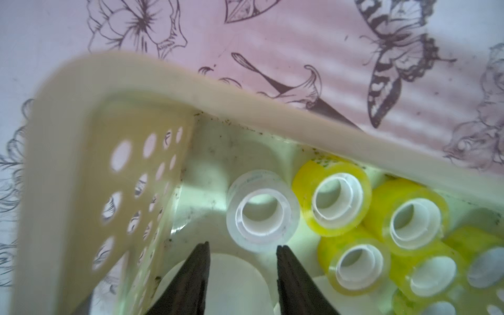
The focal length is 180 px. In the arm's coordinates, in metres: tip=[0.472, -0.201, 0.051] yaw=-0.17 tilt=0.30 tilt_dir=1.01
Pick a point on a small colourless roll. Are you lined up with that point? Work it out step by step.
Small colourless roll: at (261, 242)
Where the gripper would land: (239, 224)
Offset right in the picture ≈ 0.016 m
Offset up in the picture ≈ -0.016 m
Picture right, in the arm's axes = (cos(yaw), sin(yaw)) = (cos(-0.17), sin(-0.17)) = (0.986, -0.169)
Picture up, in the arm's axes = (-sin(yaw), cos(yaw)) = (0.169, 0.986)
Move = offset right × picture right + offset up × picture up = 0.016 × (0.986, -0.169) + (-0.016) × (0.169, 0.986) = (0.013, -0.018) m
Goal = tip + move = (0.472, -0.201) + (0.013, -0.018) = (0.485, -0.219) m
Distance to move = √(0.013² + (-0.018)²) = 0.022 m
Lined up (within 0.02 m)? 0.022 ≥ 0.02, so no
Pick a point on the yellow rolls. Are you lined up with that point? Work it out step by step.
Yellow rolls: at (302, 188)
Where the gripper would land: (239, 224)
Offset right in the picture ≈ 0.041 m
Offset up in the picture ≈ 0.024 m
Picture right, in the arm's axes = (cos(yaw), sin(yaw)) = (cos(-0.17), sin(-0.17)) = (0.986, -0.169)
Picture up, in the arm's axes = (-sin(yaw), cos(yaw)) = (0.169, 0.986)
Move = offset right × picture right + offset up × picture up = 0.041 × (0.986, -0.169) + 0.024 × (0.169, 0.986) = (0.044, 0.017) m
Goal = tip + move = (0.472, -0.201) + (0.044, 0.017) = (0.516, -0.184) m
Distance to move = √(0.044² + 0.017²) = 0.047 m
Lined up (within 0.02 m)? 0.047 ≥ 0.02, so no
